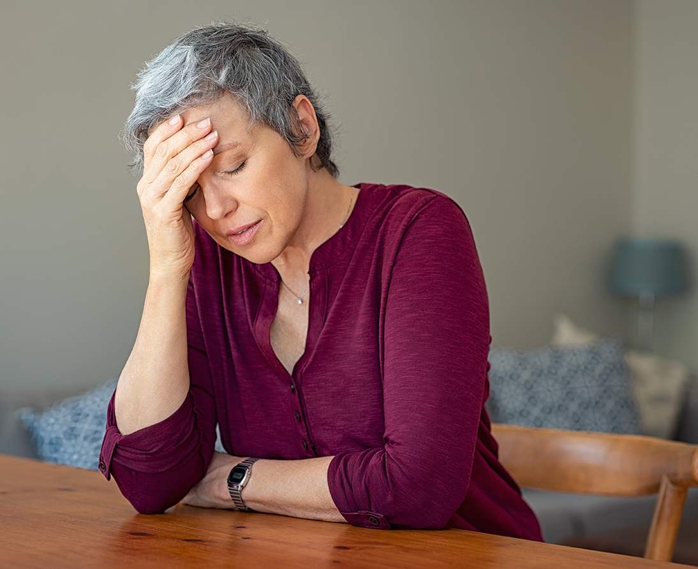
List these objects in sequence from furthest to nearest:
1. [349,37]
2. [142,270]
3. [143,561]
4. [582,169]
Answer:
[582,169] > [349,37] > [142,270] > [143,561]

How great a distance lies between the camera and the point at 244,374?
1.25 m

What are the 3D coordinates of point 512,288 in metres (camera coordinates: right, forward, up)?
(0.84, 4.02, -0.02)

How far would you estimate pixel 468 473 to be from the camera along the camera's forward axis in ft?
3.28

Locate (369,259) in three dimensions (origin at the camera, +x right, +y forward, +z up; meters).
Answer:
(0.03, 1.20, 0.04)

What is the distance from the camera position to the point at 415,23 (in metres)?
3.62

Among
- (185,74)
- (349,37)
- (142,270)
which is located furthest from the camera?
(349,37)

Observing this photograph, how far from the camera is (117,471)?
108 cm

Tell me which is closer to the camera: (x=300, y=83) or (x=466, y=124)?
(x=300, y=83)

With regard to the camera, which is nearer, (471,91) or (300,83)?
(300,83)

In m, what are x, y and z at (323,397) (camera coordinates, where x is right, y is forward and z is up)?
(-0.04, 1.17, -0.17)

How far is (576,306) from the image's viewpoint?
4.36m

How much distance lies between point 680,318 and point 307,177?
3875mm

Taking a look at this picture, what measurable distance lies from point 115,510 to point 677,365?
3.28 m

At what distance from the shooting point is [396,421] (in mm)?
1008

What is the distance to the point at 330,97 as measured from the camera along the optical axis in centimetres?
330

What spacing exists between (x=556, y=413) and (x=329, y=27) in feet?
6.06

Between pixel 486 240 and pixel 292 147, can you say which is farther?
pixel 486 240

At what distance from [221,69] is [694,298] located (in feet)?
13.2

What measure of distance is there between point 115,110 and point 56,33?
0.31 meters

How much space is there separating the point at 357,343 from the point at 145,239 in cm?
181

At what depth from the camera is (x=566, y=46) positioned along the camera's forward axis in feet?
14.1

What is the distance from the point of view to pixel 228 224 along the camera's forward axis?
3.61ft
